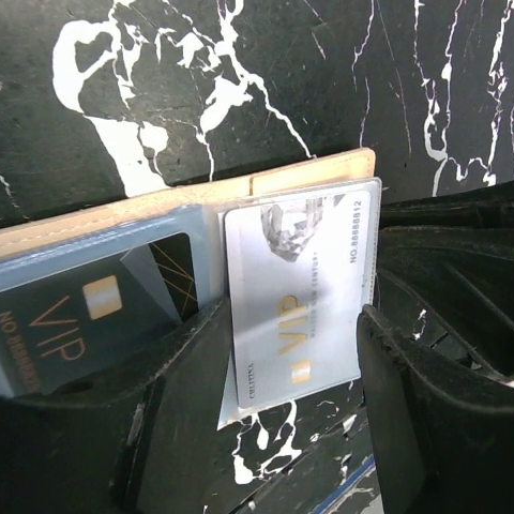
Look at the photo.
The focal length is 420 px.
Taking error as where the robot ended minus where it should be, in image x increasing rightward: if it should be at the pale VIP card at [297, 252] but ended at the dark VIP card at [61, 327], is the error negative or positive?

negative

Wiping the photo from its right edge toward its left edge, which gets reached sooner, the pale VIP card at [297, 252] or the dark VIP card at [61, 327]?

the pale VIP card

